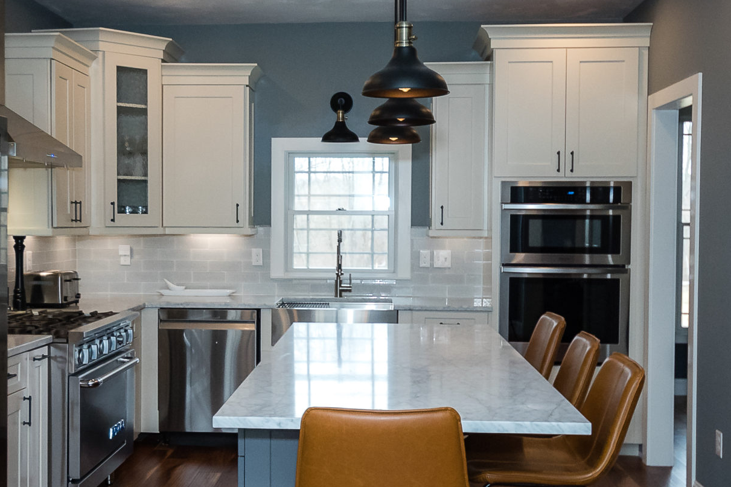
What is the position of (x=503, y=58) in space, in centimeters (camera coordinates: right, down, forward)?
(83, -114, 577)

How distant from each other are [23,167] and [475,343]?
268cm

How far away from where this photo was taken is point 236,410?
90.4 inches

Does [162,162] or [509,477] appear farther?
[162,162]

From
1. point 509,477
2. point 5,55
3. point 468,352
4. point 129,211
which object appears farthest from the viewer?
point 129,211

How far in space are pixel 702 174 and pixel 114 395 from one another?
3.18 m

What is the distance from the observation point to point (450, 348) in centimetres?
366

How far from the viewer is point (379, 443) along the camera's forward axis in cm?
211

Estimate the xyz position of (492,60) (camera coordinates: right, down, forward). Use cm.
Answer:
(78, -115, 587)

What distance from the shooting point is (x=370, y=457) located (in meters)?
2.13

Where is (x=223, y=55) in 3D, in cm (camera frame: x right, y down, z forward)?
(-100, -132, 625)

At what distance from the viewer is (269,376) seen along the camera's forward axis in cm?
284

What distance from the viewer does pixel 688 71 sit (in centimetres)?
506

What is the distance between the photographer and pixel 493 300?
19.0 ft

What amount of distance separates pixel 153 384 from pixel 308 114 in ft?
7.04

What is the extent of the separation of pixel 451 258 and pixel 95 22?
9.71ft

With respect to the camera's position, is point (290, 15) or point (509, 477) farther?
point (290, 15)

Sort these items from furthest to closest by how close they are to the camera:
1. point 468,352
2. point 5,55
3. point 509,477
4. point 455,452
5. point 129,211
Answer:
1. point 129,211
2. point 5,55
3. point 468,352
4. point 509,477
5. point 455,452

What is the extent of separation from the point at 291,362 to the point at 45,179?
97.3 inches

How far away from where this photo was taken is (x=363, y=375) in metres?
2.88

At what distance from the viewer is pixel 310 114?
6269 mm

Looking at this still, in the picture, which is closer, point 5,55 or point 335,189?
point 5,55

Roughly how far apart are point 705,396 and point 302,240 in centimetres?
274
